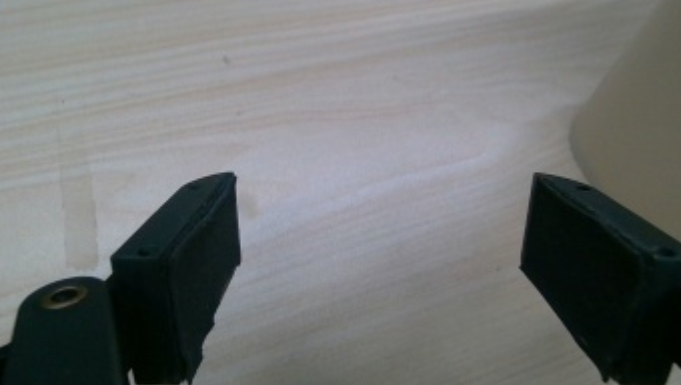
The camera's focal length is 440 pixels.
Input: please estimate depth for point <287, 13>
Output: 0.198 meters
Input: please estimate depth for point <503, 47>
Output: 0.195 meters
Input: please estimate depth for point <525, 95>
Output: 0.181 meters
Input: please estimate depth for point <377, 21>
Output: 0.199 meters
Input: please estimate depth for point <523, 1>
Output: 0.212 meters
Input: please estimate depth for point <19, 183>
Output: 0.151 meters
